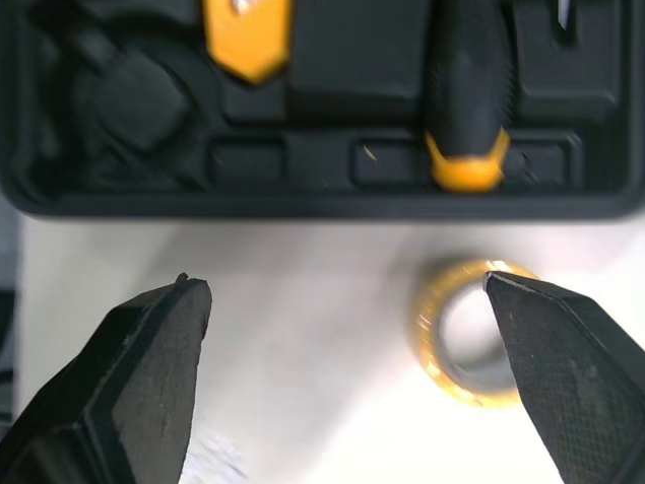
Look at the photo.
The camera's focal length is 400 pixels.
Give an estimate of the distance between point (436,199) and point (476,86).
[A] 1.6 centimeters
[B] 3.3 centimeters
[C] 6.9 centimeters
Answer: B
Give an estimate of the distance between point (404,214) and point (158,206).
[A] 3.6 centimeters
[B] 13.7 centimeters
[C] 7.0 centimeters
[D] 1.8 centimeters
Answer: C
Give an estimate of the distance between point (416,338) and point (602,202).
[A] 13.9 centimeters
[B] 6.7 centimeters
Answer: B
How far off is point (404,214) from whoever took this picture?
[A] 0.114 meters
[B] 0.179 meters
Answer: A
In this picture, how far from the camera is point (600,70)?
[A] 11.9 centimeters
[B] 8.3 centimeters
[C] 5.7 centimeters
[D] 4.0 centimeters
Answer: A
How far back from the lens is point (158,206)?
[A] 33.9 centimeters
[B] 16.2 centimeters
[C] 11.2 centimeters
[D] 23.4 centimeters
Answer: C
